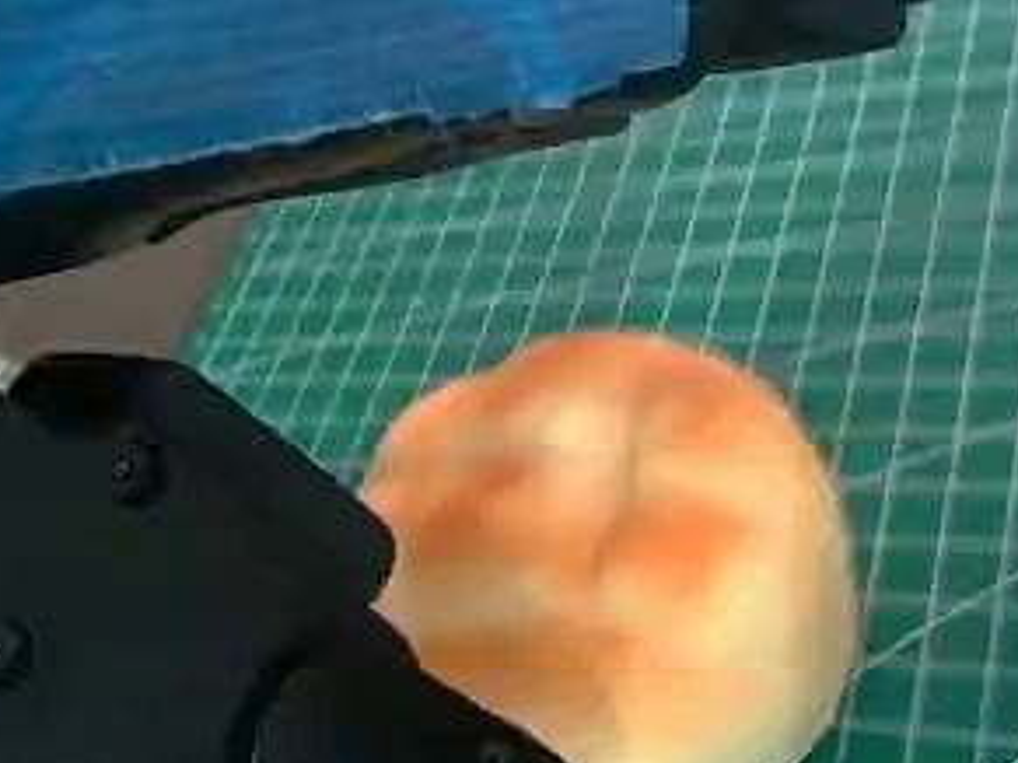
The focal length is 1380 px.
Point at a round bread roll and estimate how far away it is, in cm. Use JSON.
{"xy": [613, 516], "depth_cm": 17.6}
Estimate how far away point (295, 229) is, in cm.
31.2
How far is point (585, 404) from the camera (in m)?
0.186
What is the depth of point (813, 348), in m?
0.237
